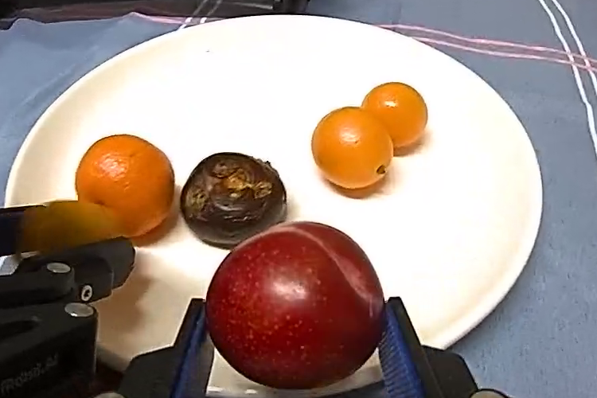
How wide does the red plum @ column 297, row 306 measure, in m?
0.039
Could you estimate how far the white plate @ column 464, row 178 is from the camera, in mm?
233
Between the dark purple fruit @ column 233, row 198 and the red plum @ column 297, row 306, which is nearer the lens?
red plum
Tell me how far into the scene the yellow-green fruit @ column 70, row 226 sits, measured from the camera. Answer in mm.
173
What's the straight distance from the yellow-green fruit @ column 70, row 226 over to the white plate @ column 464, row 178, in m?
0.181
